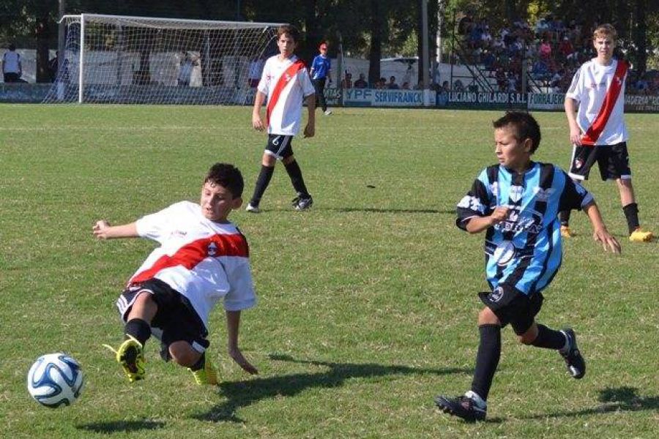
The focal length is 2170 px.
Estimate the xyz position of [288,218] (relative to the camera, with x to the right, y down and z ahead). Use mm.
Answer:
(-390, -11, 20859)

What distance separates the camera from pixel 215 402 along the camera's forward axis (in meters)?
9.75

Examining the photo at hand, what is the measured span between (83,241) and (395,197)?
7104 mm

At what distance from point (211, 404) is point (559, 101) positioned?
71.1m

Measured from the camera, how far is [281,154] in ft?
71.6

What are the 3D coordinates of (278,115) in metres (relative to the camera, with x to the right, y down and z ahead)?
(-0.51, -1.05, 21.87)

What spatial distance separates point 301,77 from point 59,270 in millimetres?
6915

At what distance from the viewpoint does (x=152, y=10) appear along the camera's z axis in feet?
257

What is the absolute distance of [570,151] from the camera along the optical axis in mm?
38406

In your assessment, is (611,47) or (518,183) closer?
(518,183)

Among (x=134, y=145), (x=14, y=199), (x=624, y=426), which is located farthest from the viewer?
(x=134, y=145)

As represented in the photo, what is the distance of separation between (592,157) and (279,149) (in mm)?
3430

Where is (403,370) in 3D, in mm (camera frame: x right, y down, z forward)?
(372, 758, 10883)

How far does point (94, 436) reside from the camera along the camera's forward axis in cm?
877

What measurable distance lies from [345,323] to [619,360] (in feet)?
6.55

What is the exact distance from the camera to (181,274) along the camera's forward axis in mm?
9969

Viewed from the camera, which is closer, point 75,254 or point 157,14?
point 75,254

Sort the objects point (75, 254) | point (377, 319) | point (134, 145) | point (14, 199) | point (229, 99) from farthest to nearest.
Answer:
point (229, 99), point (134, 145), point (14, 199), point (75, 254), point (377, 319)

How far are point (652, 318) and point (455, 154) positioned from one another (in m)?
22.5

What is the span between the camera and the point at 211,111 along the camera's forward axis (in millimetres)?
59094

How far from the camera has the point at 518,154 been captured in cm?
956

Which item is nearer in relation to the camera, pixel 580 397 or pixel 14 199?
pixel 580 397

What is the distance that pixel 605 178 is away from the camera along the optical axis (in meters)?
20.1
